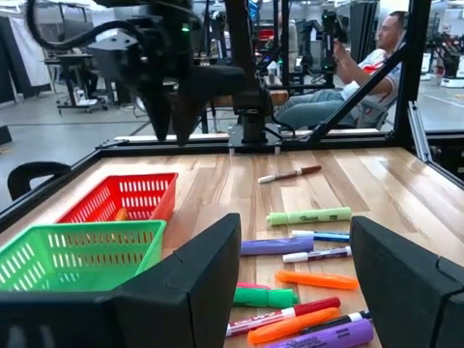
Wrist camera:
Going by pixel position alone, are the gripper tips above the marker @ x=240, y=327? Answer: yes
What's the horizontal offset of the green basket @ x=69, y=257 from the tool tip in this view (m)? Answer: 0.25 meters left
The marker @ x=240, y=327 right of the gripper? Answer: no
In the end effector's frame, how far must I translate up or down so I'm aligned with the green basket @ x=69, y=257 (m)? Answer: 0.15 meters down
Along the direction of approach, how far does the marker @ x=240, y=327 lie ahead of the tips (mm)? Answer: 121 millimeters
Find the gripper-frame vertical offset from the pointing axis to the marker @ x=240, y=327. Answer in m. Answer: 0.17 meters down
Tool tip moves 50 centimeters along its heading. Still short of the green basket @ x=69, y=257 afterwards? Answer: no
